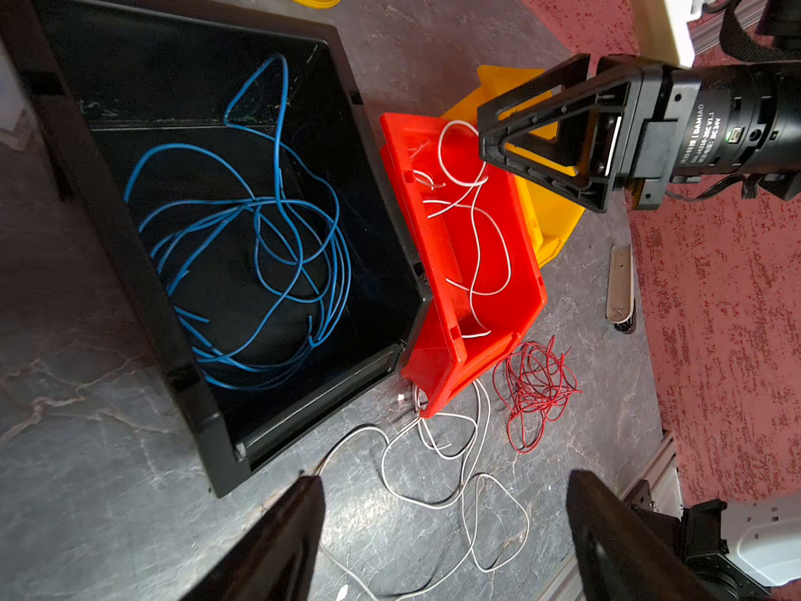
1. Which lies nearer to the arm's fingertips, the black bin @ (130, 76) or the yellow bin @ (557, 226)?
The black bin.
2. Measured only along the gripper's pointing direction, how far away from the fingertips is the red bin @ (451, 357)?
10 cm.
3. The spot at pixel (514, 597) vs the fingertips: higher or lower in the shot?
Lower.
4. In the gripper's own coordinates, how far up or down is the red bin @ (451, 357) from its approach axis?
Down 3 cm.
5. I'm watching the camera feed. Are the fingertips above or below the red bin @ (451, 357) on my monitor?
Below.
